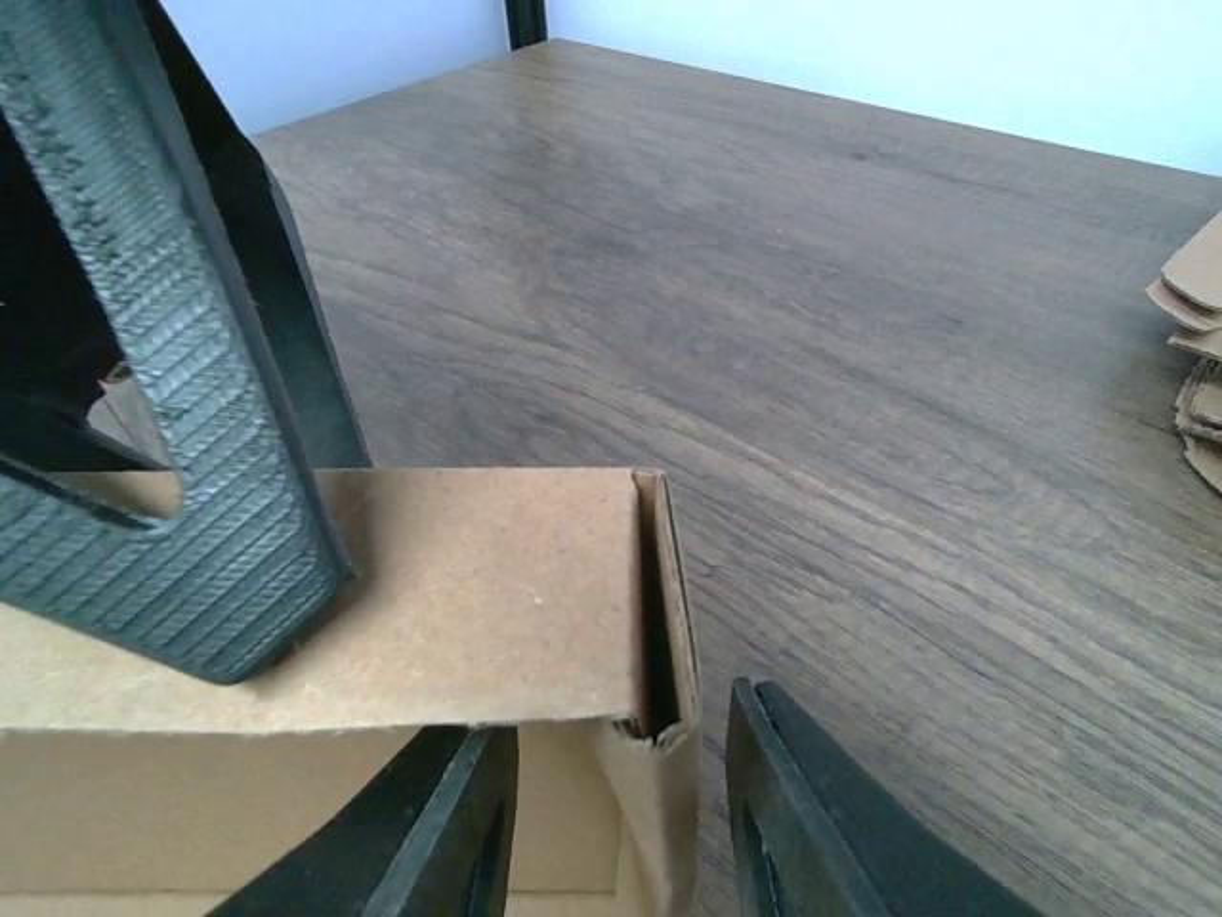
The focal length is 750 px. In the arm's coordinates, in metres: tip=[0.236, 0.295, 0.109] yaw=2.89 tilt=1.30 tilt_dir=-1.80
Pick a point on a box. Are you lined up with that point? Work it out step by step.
Box: at (516, 597)
Spot straight below the gripper: (619, 727)
Error right in the image ≈ -0.008 m
Error up in the image ≈ -0.004 m
Image right, in the arm's axes = (cos(yaw), sin(yaw)) = (cos(2.89), sin(2.89)) = (-0.969, 0.249)
Image up, in the arm's axes = (-sin(yaw), cos(yaw)) = (-0.249, -0.969)
Move = error right · image right + error up · image up = -0.008 · (-0.969, 0.249) + (-0.004) · (-0.249, -0.969) = (0.009, 0.002) m
Target = tip + move = (0.236, 0.295) + (0.009, 0.002) = (0.245, 0.297) m
Distance to move = √(0.009² + 0.002²) = 0.009 m
Lined up (within 0.02 m)? 0.009 < 0.02, so yes
